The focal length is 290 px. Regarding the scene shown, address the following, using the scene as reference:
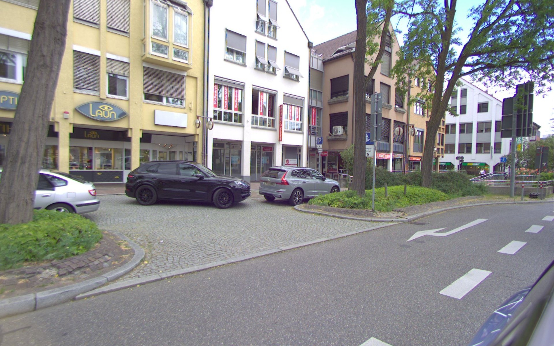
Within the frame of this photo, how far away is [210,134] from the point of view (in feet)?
62.1

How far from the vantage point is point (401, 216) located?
8966 mm

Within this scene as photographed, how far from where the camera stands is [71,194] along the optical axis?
7.43m

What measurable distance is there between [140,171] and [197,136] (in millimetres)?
7819

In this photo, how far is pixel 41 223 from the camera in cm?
453

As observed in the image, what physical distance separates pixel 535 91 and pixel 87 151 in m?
26.0

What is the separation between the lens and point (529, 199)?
1492 centimetres

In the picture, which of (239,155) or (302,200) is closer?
(302,200)

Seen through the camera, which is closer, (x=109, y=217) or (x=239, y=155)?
(x=109, y=217)

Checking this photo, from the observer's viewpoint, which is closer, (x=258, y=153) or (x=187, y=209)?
(x=187, y=209)

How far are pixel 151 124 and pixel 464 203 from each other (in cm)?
1630

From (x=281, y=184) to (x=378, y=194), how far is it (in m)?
3.89

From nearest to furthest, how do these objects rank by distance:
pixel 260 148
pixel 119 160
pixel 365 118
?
pixel 365 118 → pixel 119 160 → pixel 260 148

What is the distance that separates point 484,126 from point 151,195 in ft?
178

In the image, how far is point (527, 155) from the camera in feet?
129

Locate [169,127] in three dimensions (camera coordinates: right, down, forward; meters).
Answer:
(-6.25, -2.42, 17.25)

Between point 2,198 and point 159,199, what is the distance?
6.54m

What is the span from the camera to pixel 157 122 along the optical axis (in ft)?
54.7

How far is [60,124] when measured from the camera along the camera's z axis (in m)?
13.7

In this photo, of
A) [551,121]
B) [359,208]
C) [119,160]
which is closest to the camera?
[359,208]

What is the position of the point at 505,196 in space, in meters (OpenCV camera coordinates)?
(12.68, 1.41, 15.64)

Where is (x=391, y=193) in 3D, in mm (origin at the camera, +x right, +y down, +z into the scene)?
(4821, 923, 11695)

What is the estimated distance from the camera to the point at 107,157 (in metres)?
17.9
